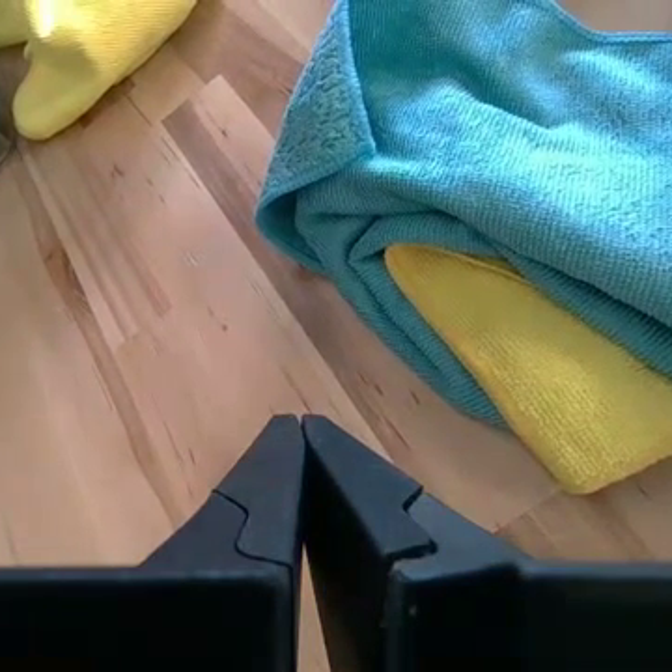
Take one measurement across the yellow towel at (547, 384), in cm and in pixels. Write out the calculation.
True size ≈ 4.4 cm
Edges: (515, 434), (586, 325)
Size in pixels = sqrt((586 - 515)^2 + (434 - 325)^2) = 130 px
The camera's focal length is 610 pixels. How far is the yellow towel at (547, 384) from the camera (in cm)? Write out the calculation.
Depth = focal length * true size / size in pixels = 610 * 4.4 / 130 = 20.6 cm
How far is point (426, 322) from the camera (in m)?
0.23
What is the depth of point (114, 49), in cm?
35.1
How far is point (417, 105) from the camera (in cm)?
23.7
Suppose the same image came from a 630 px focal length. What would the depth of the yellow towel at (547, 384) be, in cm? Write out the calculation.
Depth = focal length * true size / size in pixels = 630 * 4.4 / 130 = 21.3 cm
